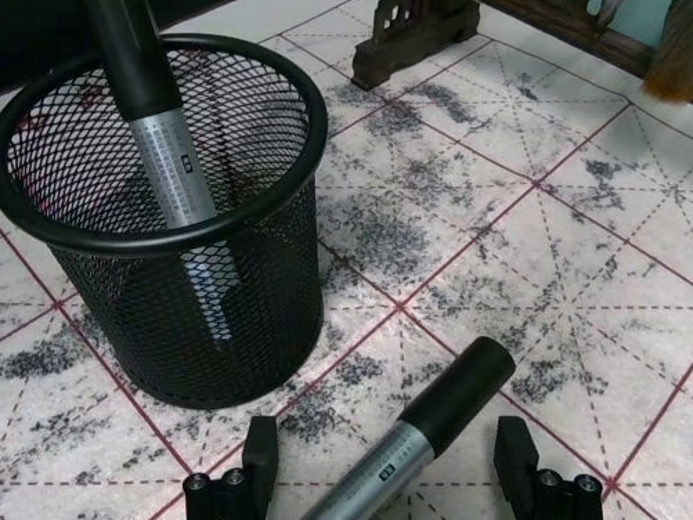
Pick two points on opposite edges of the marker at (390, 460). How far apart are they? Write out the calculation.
True span ≈ 1.6 cm
Edges: (376, 446), (411, 481)
Apparent span = √((411 − 376)² + (481 − 446)²) = 49 px
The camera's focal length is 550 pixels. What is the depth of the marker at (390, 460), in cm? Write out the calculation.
Distance from the camera = focal length × true span / apparent span = 550 × 1.6 / 49 = 18.0 cm
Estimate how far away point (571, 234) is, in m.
0.251
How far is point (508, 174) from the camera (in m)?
0.275
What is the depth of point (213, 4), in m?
0.367
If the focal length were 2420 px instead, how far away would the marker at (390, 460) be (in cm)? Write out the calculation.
Distance from the camera = focal length × true span / apparent span = 2420 × 1.6 / 49 = 79.0 cm
